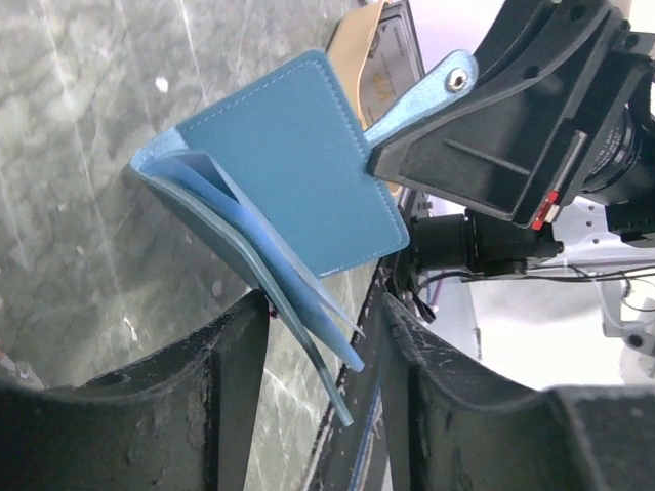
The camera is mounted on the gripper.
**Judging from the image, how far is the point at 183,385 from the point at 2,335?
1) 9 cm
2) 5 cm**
1)

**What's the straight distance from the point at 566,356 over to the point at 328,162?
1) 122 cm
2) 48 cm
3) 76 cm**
1)

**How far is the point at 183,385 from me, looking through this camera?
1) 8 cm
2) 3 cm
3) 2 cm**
1)

